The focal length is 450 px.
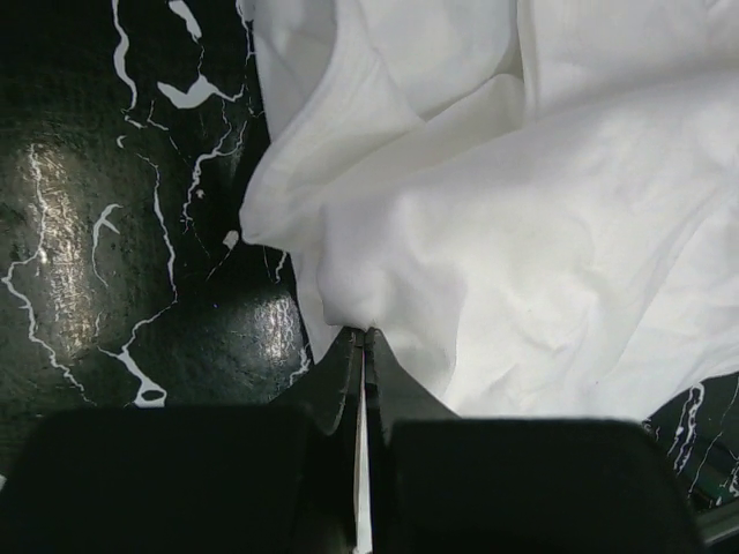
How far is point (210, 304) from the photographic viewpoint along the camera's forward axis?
16.3 cm

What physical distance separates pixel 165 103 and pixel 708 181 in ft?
0.738

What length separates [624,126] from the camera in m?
0.164

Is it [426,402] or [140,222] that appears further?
[140,222]

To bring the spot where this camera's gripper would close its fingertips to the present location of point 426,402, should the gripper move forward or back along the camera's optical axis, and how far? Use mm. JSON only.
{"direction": "back", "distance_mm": 62}

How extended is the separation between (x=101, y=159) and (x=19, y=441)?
10.2 centimetres

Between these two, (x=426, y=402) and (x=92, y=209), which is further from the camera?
(x=92, y=209)

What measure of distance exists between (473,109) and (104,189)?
130 millimetres

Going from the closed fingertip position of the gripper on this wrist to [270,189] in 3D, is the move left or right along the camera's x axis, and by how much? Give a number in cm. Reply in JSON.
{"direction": "left", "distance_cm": 3.1}

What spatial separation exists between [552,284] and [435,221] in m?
0.067

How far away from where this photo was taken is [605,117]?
0.522 ft

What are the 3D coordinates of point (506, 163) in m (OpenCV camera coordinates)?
(0.044, -0.039, 0.147)

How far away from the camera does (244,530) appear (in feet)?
0.096

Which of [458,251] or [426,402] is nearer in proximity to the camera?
[426,402]

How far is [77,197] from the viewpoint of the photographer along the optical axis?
5.37 inches

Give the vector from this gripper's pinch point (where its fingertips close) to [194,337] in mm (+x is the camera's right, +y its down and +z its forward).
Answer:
(-63, 1, 16)

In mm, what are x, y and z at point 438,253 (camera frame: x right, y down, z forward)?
(21, -9, 142)

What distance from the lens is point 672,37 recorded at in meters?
0.186

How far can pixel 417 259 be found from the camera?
13.9 centimetres

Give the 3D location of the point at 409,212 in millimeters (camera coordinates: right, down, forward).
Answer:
(11, -20, 135)

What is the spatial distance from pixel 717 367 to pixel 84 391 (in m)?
0.341

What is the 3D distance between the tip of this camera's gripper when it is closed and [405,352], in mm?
14

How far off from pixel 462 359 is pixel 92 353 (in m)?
0.133

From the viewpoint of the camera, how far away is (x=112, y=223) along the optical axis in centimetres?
14.2

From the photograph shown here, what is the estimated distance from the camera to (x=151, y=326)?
0.158 metres
